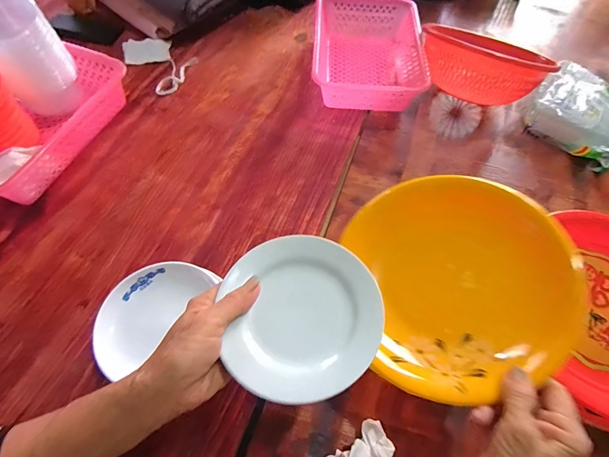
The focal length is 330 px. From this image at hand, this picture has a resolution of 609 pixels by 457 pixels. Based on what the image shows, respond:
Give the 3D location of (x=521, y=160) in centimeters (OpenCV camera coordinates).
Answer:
(42.2, -13.2, 62.1)

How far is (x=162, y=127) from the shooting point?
0.628 meters

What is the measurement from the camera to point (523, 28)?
93.4 centimetres

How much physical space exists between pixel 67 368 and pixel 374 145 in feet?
1.901

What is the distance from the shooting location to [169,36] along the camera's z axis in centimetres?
73.2

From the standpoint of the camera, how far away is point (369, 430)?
38.2cm

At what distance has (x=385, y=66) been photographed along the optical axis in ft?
2.364

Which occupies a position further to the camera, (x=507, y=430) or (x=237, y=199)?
(x=237, y=199)

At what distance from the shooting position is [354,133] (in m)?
0.632

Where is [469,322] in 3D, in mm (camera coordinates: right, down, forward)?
(179, 102, 347)

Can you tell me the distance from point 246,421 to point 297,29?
81.1 cm

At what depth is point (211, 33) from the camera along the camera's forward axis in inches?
29.40

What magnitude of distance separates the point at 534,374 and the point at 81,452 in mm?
380

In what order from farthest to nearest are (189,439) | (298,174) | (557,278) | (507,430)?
1. (298,174)
2. (189,439)
3. (557,278)
4. (507,430)

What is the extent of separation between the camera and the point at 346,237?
0.404 m

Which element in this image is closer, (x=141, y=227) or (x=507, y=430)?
(x=507, y=430)

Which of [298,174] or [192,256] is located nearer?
[192,256]

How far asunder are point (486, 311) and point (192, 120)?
584mm

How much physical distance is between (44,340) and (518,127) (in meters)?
0.904

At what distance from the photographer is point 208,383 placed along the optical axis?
0.271m

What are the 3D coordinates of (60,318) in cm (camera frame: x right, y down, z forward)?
(-33.0, 12.1, 46.3)

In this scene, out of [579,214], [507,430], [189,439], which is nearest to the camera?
[507,430]

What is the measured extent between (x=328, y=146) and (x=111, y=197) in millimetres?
376
